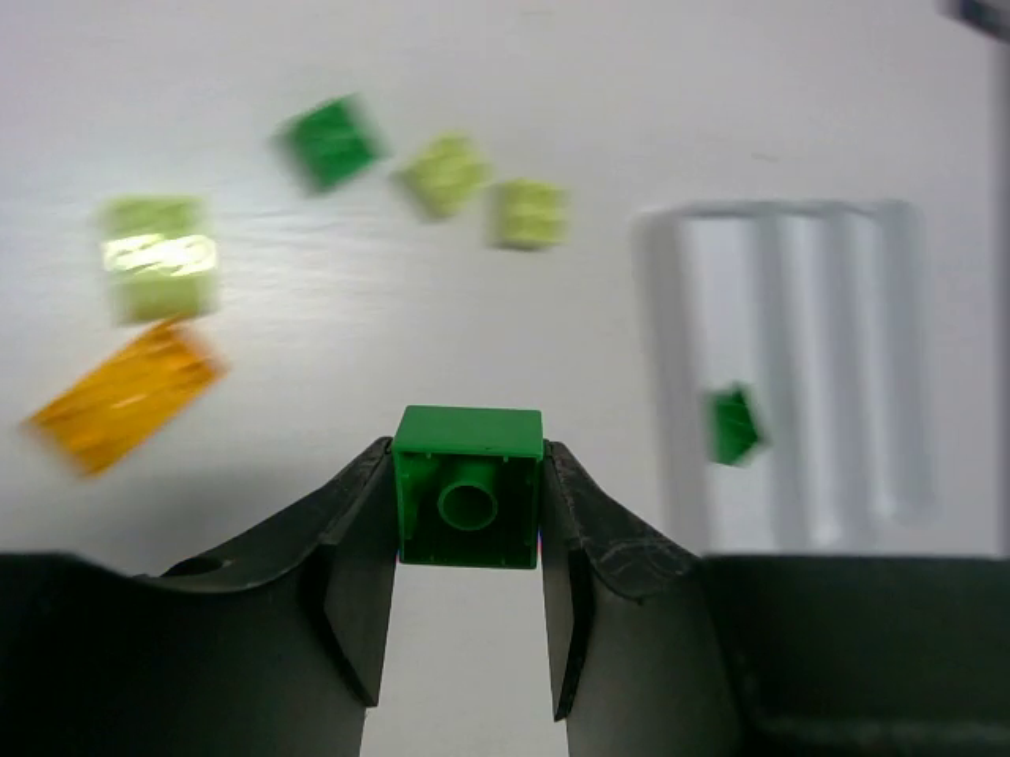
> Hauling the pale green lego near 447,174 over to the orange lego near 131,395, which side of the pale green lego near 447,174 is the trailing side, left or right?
right
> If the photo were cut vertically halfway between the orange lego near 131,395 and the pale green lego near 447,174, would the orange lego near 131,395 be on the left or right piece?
left
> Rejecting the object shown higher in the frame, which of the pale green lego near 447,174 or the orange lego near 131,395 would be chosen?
the orange lego
